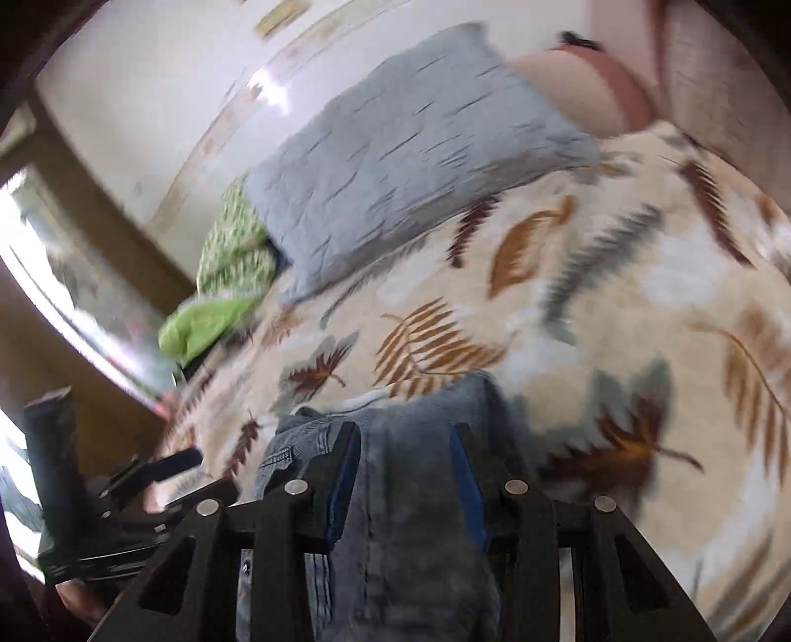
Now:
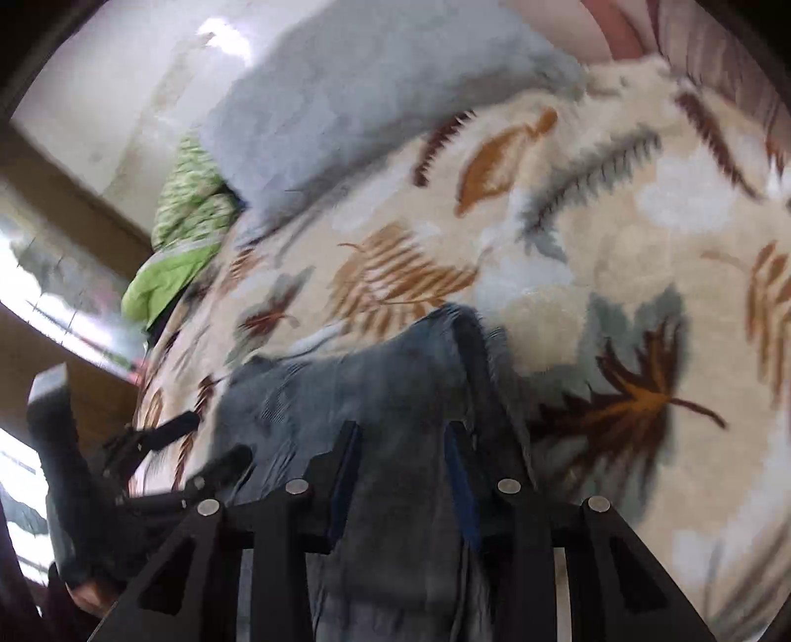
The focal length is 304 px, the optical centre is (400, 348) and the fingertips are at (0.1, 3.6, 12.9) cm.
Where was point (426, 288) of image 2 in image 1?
[462, 362]
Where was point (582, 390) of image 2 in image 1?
[583, 444]
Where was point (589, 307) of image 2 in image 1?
[591, 379]
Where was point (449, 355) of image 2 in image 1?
[472, 407]
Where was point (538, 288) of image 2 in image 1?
[552, 365]
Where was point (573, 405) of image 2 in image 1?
[575, 455]
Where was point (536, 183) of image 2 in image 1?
[556, 273]
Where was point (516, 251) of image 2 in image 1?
[537, 335]
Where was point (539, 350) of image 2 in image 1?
[549, 413]
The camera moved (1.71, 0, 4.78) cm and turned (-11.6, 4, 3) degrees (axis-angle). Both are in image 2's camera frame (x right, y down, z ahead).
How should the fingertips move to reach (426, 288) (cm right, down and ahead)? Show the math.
Same point in image 1: (462, 362)
Lens distortion: small
With the camera's turn undone = (462, 362) rotated by (11.6, -4, -3) degrees = (440, 298)
Disparity in x = 440 - 426 = 14 px
Pixels from centre = 440 - 400 = 40 px
Depth = (focal length * move right - pixels from centre * move ahead) / disparity = (304 * 1.71 - 40 * 4.78) / 14 = (519.84 - 191.2) / 14 = 328.64 / 14 = 23.5 cm
Right of the camera = (x - centre x) * depth / focal length = (426 - 400) * 23.5 / 304 = 2.0 cm
Down from the camera = (y - centre y) * depth / focal length = (288 - 348) * 23.5 / 304 = -4.6 cm
From the fingertips = (right, down, depth) - fingertips = (2.0, -4.6, 23.5) - (0.1, 3.6, 12.9) = (1.9, -8.2, 10.6) cm
Between the fingers? no
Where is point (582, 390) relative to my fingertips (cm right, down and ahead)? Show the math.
Same point in image 1: (583, 444)
Lens distortion: too large to triangulate
Depth by eye ~ 13.0 cm
Right of the camera ~ 9.0 cm
Down from the camera ~ 2.1 cm
From the fingertips = (right, down, depth) - fingertips = (9.0, 2.1, 13.0) - (0.1, 3.6, 12.9) = (8.9, -1.5, 0.1) cm
Between the fingers? no
